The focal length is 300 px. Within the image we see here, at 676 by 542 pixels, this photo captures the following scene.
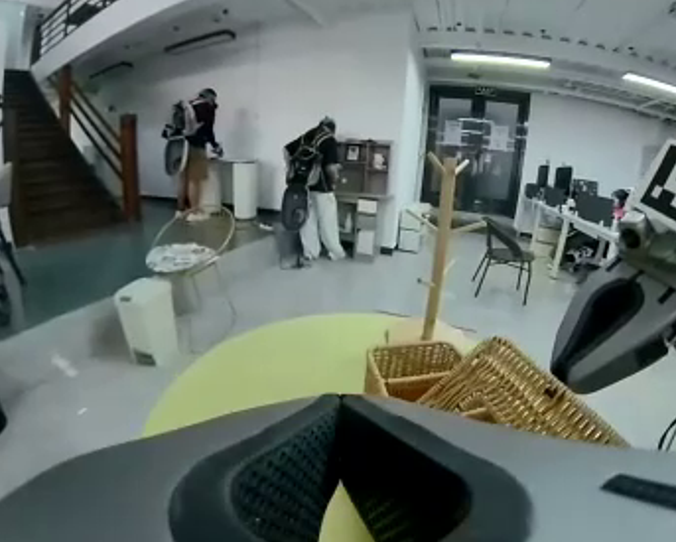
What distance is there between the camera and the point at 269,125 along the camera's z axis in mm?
3542

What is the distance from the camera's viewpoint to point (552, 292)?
2.731 meters

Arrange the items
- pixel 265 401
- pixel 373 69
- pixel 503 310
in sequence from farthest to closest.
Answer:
1. pixel 373 69
2. pixel 503 310
3. pixel 265 401

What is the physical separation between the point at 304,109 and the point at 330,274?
2099 mm

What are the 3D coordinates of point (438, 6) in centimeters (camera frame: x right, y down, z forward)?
(113.8, -293.4, 250.7)

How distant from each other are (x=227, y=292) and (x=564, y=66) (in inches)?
205.08

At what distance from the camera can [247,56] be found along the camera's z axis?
3.306 meters

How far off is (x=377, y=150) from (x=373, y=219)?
79.9 cm

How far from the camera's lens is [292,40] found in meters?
3.055

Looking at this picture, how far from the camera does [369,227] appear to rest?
10.461 ft

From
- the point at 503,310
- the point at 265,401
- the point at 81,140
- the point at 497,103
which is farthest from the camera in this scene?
the point at 497,103

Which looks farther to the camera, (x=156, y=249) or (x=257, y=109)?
(x=257, y=109)

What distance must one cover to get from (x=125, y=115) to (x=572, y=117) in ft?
21.669

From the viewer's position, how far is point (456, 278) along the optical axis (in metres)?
2.963

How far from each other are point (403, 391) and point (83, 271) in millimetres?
2380

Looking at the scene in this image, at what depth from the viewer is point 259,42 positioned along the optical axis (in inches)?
125.51

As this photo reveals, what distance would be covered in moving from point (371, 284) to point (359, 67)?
96.69 inches

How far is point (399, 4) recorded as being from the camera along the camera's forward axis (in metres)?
2.545

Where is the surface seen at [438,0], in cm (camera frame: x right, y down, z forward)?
(109.2, -287.8, 237.4)

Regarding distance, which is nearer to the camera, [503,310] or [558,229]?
[503,310]

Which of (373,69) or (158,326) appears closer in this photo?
(158,326)

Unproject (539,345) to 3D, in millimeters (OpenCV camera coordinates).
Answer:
(1421, 551, 1864)

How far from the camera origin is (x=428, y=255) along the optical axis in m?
3.685
